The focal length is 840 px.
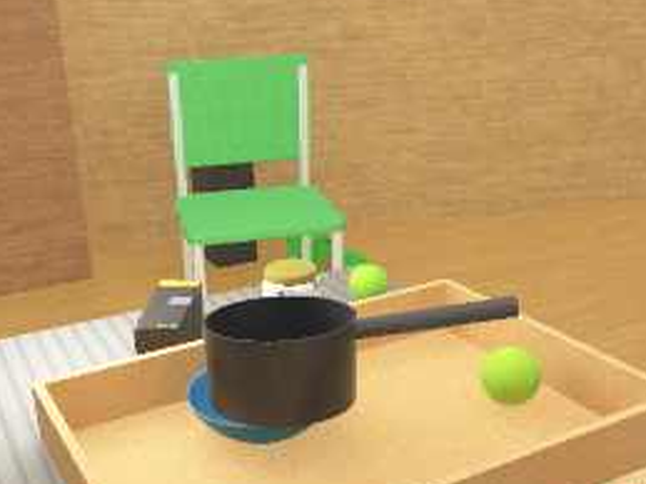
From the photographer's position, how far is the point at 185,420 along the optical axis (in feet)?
3.240

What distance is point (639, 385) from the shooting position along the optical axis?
93.6 cm

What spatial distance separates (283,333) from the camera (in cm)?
100.1

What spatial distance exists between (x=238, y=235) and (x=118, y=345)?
1.022m

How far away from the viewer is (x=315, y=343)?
84.1 cm

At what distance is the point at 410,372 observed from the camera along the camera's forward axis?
1099 mm

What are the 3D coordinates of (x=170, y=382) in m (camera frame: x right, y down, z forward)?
(-0.188, 0.175, 1.016)

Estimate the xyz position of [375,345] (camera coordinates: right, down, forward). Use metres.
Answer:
(0.073, 0.147, 1.172)

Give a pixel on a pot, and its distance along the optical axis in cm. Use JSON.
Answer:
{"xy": [310, 365], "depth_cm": 84.3}

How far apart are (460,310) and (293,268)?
0.361 metres

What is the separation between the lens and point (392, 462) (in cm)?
90.1

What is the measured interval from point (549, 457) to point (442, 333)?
0.417 metres

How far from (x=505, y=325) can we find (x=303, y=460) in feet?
1.171

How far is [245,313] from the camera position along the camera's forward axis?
98.3cm

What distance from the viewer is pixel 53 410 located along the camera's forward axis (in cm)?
87.2
